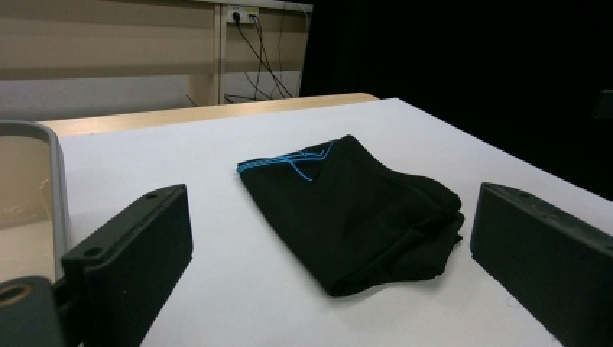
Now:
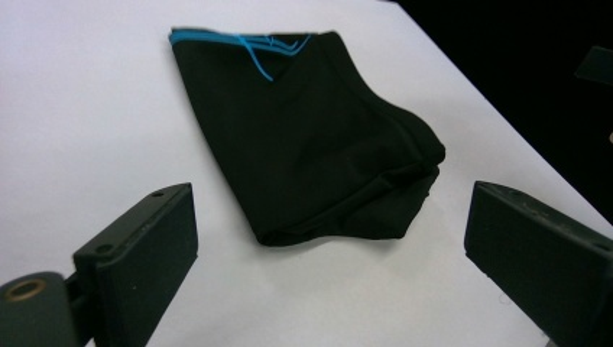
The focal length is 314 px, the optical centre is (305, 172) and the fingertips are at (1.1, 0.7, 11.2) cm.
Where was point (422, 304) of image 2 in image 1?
[482, 329]
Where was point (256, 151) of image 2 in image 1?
[312, 230]
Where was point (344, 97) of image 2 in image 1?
[368, 178]
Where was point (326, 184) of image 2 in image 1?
[368, 241]
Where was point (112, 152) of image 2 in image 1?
[216, 252]
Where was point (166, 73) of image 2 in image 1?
[240, 193]
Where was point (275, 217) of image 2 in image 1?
[336, 272]
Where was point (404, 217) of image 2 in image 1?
[440, 256]
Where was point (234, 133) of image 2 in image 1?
[294, 222]
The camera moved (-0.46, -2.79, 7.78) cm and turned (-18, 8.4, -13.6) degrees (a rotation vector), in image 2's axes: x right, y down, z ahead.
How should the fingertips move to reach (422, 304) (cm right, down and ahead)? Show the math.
In image 1: (482, 329)
Lens distortion: small
With the camera's turn undone = (482, 329) rotated by (18, -8.4, 13.6) degrees = (387, 240)
Parallax in y = 240 − 304 = -64 px
Pixels from centre = 240 − 172 = 68 px
Depth = (focal length × move down − pixels from centre × move ahead) / parallax = (314 × (-2.79) − 68 × 7.78) / (-64) = (-876.06 − 529.04) / (-64) = -1405.1 / (-64) = 22.0 cm
Right of the camera ≈ 8.3 cm
Down from the camera ≈ 9.3 cm
Offset = (right, down, depth) − fingertips = (8.3, 9.3, 22.0) − (1.1, 0.7, 11.2) = (7.2, 8.6, 10.8) cm
Between the fingers? no
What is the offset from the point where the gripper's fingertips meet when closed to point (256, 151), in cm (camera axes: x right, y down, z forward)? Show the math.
In image 1: (312, 230)
Lens distortion: small
With the camera's turn undone = (312, 230) rotated by (18, -8.4, 13.6) degrees = (264, 126)
Parallax in y = 126 − 151 = -25 px
Pixels from centre = 126 − 172 = -46 px
Depth = (focal length × move down − pixels from centre × move ahead) / parallax = (314 × (-2.79) − (-46) × 7.78) / (-25) = (-876.06 − (-357.88)) / (-25) = -518.18 / (-25) = 20.7 cm
Right of the camera = (x − centre x) × depth / focal length = (256 − 305) × 20.7 / 314 = -3.2 cm
Down from the camera = (y − centre y) × depth / focal length = (151 − 172) × 20.7 / 314 = -1.4 cm
Offset = (right, down, depth) − fingertips = (-3.2, -1.4, 20.7) − (1.1, 0.7, 11.2) = (-4.3, -2.1, 9.5) cm
Between the fingers? no
